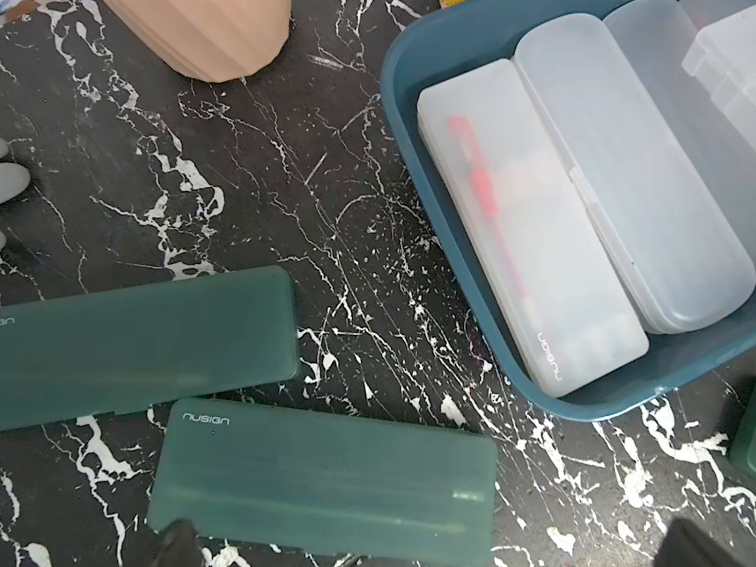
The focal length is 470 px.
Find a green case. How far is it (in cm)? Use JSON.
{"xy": [117, 352], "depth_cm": 28.1}
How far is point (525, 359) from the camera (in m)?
0.276
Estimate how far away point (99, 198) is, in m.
0.329
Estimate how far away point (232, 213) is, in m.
0.333
